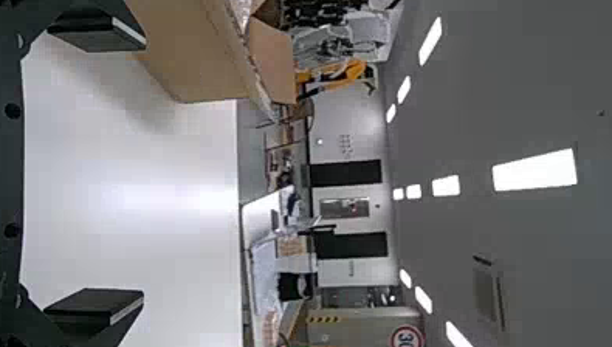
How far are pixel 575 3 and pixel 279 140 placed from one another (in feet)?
13.669

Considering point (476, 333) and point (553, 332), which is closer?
point (553, 332)

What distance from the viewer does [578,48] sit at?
231.2 centimetres

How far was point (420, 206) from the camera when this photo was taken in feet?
23.317

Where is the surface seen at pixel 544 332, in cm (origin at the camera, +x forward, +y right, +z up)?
(291.3, 208.4, -139.0)

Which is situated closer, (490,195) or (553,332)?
(553,332)

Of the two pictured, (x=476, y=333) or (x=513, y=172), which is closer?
(x=513, y=172)

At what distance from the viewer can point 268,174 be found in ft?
15.885

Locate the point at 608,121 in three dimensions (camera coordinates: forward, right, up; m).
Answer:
(2.100, 1.911, 0.329)

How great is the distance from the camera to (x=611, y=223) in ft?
6.954

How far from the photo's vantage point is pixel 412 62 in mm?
6778

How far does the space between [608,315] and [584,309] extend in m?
0.205

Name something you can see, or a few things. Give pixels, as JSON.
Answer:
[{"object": "carton", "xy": [186, 48]}]

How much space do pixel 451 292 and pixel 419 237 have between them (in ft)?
6.796

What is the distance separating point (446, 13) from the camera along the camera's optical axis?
4764 mm

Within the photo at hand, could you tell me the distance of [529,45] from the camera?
2873mm

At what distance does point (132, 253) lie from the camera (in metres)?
0.388

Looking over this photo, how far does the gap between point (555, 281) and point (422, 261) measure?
4675 millimetres
